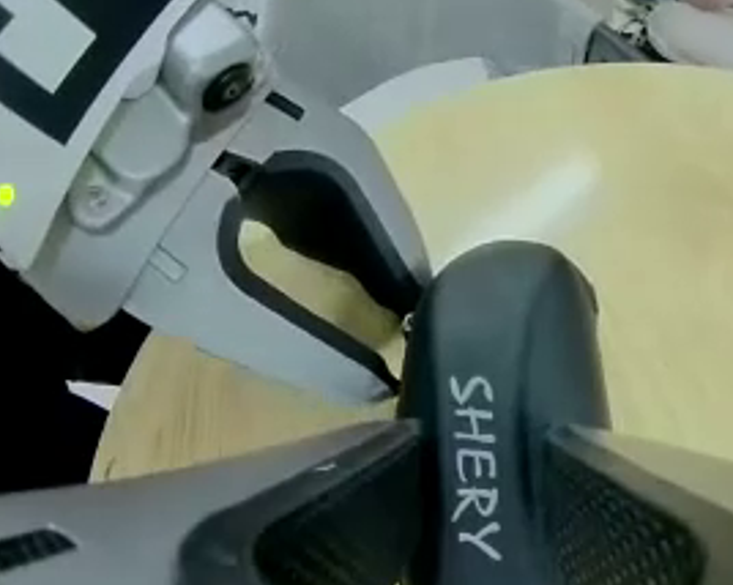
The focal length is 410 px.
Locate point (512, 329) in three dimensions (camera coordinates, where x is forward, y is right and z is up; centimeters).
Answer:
(12.3, 4.4, -1.2)

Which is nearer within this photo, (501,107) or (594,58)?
(501,107)

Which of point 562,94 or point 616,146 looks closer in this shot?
point 616,146

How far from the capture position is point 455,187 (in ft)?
0.734

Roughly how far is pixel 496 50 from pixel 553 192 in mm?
438

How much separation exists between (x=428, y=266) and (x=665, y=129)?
0.172 metres

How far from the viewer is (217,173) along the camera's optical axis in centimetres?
13.3

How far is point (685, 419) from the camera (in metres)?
0.135

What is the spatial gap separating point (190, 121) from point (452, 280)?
0.316ft

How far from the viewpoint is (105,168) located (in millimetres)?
104

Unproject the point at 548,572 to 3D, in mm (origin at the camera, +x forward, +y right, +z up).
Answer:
(107, 49, -87)

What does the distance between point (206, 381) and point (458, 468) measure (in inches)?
6.16

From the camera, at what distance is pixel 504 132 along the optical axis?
0.749 ft

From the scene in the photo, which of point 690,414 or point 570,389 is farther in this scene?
point 690,414

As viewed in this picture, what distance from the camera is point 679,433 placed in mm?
134

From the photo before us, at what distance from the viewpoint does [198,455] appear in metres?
0.211

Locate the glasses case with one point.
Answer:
(485,427)

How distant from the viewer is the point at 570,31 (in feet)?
1.346
